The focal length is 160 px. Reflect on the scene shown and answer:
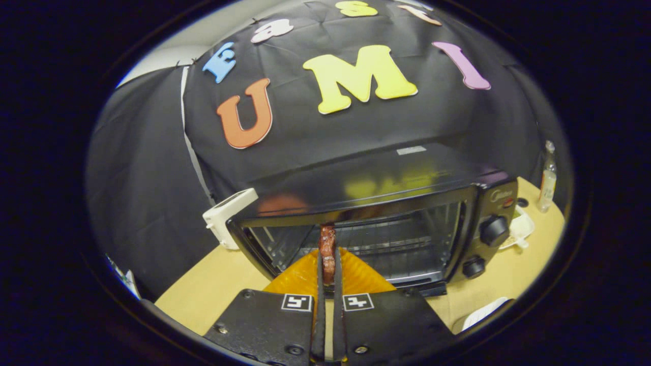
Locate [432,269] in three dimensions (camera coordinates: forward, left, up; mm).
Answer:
(168, -145, -137)

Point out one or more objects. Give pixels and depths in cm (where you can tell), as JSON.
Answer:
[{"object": "orange plate", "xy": [299, 279], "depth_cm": 8.8}, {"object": "table", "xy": [203, 292]}, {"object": "toaster oven", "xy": [377, 223], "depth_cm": 32.8}]

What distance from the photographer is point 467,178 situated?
0.338 feet

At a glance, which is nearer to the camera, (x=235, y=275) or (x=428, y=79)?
(x=235, y=275)

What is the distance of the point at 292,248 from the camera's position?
0.848 ft

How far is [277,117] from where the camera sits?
1.785ft

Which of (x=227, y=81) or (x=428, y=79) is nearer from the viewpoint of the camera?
(x=428, y=79)

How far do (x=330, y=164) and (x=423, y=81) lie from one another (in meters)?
0.50

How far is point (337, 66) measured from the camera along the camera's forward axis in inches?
17.33

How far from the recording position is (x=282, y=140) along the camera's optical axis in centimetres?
56.7

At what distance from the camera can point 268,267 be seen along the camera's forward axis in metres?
0.20

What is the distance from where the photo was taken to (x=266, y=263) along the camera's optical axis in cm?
19.9

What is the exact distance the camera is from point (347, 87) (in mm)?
461

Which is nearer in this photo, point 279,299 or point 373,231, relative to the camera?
point 279,299

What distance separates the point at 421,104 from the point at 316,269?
1.893 feet

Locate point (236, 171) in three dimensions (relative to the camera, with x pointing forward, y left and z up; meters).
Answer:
(0.654, 0.423, 0.073)

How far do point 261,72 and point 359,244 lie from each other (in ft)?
2.64

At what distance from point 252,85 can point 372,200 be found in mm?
748
